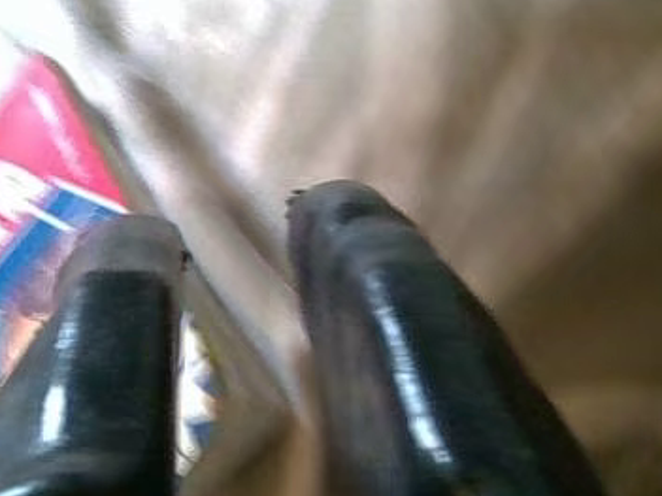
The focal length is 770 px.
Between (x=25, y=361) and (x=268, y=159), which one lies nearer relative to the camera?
(x=25, y=361)

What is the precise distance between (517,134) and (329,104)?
0.041 meters

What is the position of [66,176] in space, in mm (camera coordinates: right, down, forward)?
(-71, -19, 197)

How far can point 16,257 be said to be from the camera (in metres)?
0.194

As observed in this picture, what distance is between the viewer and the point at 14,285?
0.620ft

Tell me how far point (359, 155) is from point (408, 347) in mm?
106

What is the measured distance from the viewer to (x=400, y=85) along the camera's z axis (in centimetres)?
16.7

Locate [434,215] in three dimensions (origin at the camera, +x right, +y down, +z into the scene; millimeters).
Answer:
(21, -7, 164)

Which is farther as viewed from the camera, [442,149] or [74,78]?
[74,78]

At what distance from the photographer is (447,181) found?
0.536 ft

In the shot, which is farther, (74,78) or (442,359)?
(74,78)

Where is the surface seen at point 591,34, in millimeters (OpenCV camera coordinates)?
(52, -43, 162)

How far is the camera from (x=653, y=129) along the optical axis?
172 millimetres

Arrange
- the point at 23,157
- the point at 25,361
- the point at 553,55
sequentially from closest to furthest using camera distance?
the point at 25,361 → the point at 553,55 → the point at 23,157

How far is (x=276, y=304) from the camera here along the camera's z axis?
0.166 metres

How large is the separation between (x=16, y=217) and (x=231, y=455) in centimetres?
9.3

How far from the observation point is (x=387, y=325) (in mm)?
67

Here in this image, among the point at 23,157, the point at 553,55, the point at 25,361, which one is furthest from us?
the point at 23,157

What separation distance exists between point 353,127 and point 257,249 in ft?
0.113

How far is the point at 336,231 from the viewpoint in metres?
0.086

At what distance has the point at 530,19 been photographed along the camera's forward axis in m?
0.162

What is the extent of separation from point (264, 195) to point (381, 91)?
0.035m
